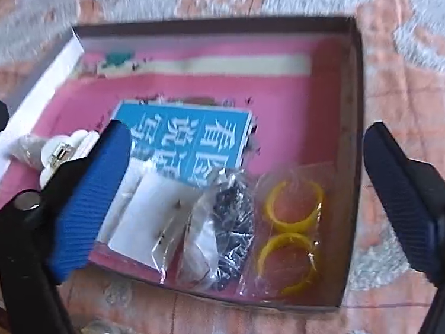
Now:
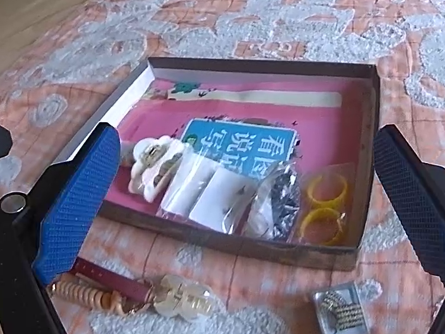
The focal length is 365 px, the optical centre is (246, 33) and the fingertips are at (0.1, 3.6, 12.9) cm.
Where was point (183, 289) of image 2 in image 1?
out of view
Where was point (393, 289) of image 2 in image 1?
out of view
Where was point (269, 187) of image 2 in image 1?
[208, 208]
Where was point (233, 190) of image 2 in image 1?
[167, 203]
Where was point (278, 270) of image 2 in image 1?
[231, 317]
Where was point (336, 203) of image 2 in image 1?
[306, 226]
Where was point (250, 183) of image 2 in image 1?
[189, 192]
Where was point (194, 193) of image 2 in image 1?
[117, 209]
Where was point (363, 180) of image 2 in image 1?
[346, 181]
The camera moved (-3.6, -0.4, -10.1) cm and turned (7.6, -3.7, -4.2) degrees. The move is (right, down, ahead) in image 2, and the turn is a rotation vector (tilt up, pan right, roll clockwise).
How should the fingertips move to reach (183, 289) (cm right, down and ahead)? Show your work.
In image 1: out of view, so can't triangulate
Estimated depth ≈ 21.8 cm
Right of the camera ≈ -4.6 cm
Down from the camera ≈ 18.9 cm
From the fingertips = (right, down, depth) − fingertips = (-4.6, 18.9, 21.8) − (0.1, 3.6, 12.9) = (-4.7, 15.3, 8.9) cm
Would closing now pinch that exact spot? no
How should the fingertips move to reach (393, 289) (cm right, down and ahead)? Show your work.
In image 1: out of view, so can't triangulate
Estimated depth ≈ 20.0 cm
Right of the camera ≈ 10.7 cm
Down from the camera ≈ 18.6 cm
From the fingertips = (right, down, depth) − fingertips = (10.7, 18.6, 20.0) − (0.1, 3.6, 12.9) = (10.6, 15.0, 7.1) cm
Would closing now pinch that exact spot? no
